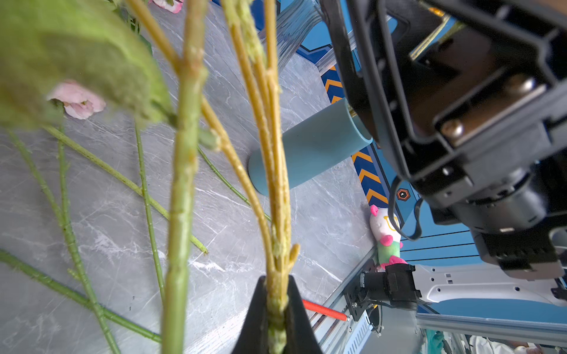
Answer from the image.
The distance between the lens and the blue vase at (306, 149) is 0.304 m.
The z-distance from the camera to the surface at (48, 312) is 0.178 m.
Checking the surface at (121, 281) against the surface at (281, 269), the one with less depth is the surface at (281, 269).
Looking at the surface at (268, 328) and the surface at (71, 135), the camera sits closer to the surface at (268, 328).
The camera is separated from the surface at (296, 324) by 0.064 m.
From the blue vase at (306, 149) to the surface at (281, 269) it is 0.243 m.
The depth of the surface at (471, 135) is 0.077 m.
